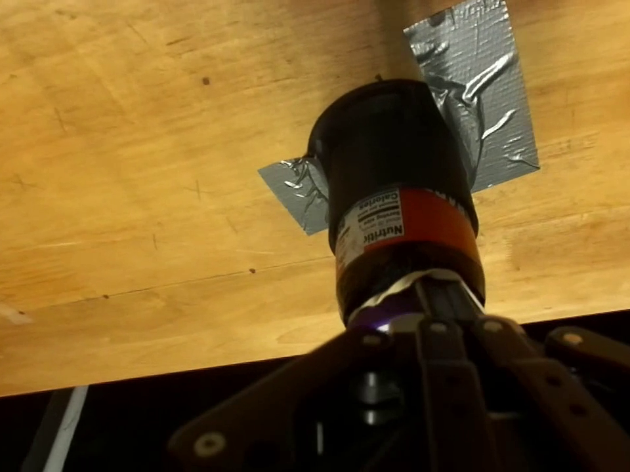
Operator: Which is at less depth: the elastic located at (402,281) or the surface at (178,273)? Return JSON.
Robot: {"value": "elastic located at (402,281)"}
